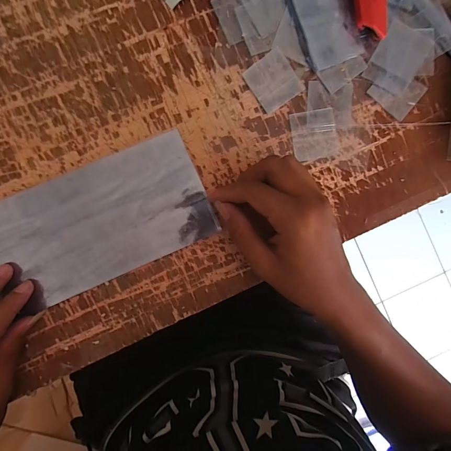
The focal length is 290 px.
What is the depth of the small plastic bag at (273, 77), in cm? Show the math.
Edge pixels: (259, 60), (288, 102)
Physical size ≈ 5.0 cm
Apparent size = √((288 - 259)² + (102 - 60)²) = 51 px
Distance = focal length × physical size / apparent size = 290 × 5.0 / 51 = 28.4 cm
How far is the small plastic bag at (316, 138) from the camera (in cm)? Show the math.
Edge pixels: (307, 111), (315, 160)
Physical size ≈ 5.0 cm
Apparent size = √((315 - 307)² + (160 - 111)²) = 50 px
Distance = focal length × physical size / apparent size = 290 × 5.0 / 50 = 29.0 cm
